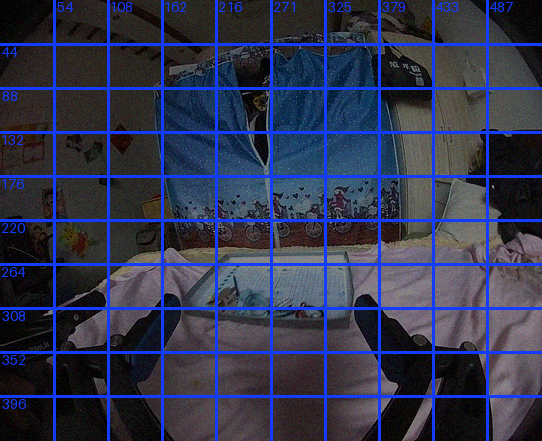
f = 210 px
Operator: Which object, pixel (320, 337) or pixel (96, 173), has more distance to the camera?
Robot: pixel (96, 173)
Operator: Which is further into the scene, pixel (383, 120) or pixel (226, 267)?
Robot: pixel (383, 120)
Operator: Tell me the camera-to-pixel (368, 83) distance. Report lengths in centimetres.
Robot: 84.5 cm
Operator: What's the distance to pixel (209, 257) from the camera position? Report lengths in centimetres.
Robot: 68.7 cm
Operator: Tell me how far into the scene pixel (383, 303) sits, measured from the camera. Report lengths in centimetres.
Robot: 33.1 cm
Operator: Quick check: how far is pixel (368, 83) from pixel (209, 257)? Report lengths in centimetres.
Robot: 122.5 cm
